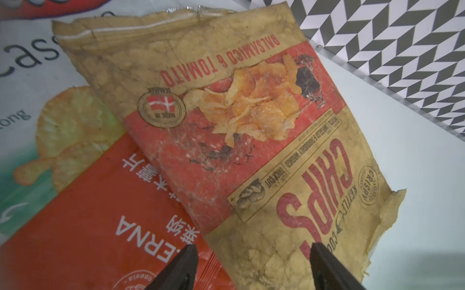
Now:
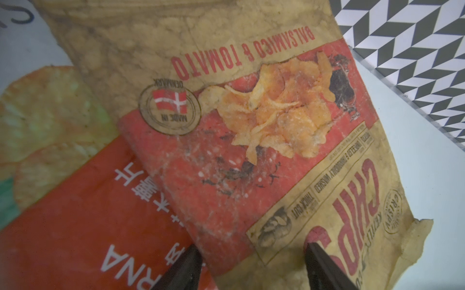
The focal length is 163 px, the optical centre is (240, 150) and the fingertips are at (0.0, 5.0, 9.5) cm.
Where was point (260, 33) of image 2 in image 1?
[231, 45]
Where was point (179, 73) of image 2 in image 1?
[166, 82]
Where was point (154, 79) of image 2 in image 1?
[148, 88]
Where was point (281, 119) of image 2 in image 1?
[253, 111]
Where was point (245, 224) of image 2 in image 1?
[225, 192]
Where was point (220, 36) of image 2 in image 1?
[197, 51]
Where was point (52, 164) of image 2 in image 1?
[77, 158]
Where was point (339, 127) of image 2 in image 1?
[307, 114]
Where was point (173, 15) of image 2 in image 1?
[159, 39]
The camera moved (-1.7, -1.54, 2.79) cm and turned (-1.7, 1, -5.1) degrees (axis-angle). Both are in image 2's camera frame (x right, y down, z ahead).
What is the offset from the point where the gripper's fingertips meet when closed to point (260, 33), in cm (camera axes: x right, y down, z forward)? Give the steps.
In image 1: (231, 45)
Lens distortion: small
Corrected for the turn = (231, 45) rotated by (1.7, -1, 5.1) degrees = (238, 37)
Disparity in x = 238 - 260 = -22 px
Pixels from centre = 238 - 240 = -2 px
Depth = (focal length * move right - pixels from centre * move ahead) / disparity = (163 * (-1.7) - (-2) * 2.79) / (-22) = (-277.1 - (-5.58)) / (-22) = -271.52 / (-22) = 12.3 cm
Right of the camera ≈ 1.4 cm
Down from the camera ≈ -8.3 cm
From the fingertips = (right, down, depth) - fingertips = (1.4, -8.3, 12.3) - (0.0, 5.0, 9.5) = (1.4, -13.3, 2.8) cm
Would the fingertips close on that exact spot? no
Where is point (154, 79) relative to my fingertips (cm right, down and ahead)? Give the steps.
In image 1: (148, 88)
Lens distortion: small
Corrected for the turn = (148, 88) rotated by (1.7, -1, 5.1) degrees = (149, 73)
Disparity in y = 73 - 79 = -6 px, too small to triangulate
Estimated depth ≈ 8.2 cm
Right of the camera ≈ -4.3 cm
Down from the camera ≈ -3.4 cm
From the fingertips = (right, down, depth) - fingertips = (-4.3, -3.4, 8.2) - (0.0, 5.0, 9.5) = (-4.3, -8.4, -1.3) cm
Would the fingertips close on that exact spot? no
